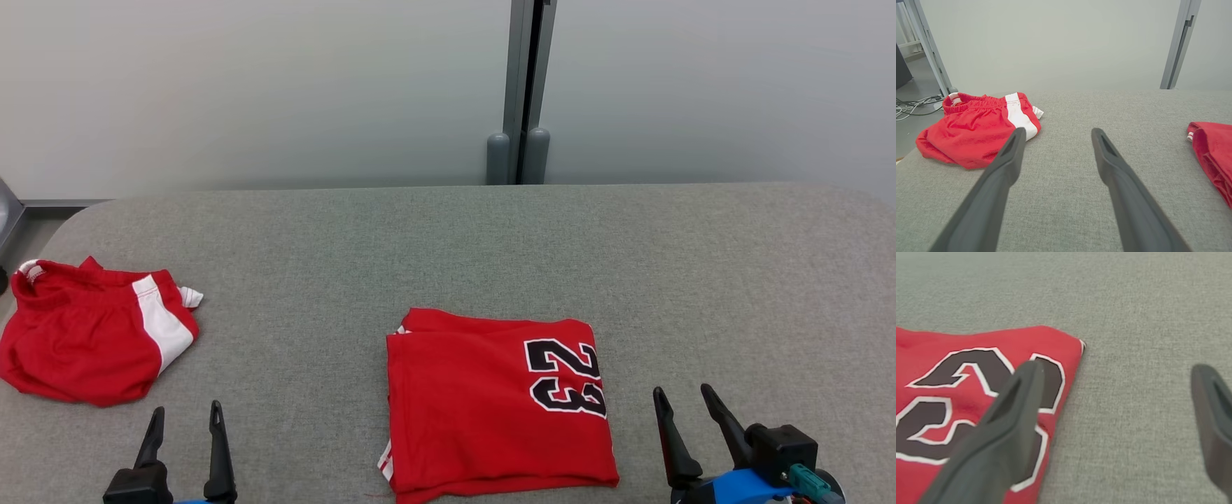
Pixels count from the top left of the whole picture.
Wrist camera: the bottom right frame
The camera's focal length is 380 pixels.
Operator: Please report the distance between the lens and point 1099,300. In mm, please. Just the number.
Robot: 291
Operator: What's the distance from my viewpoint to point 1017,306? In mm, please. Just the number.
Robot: 307
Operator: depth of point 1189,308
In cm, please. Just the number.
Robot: 25.9
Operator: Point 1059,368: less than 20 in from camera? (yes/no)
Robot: yes
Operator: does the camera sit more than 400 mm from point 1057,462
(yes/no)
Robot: no
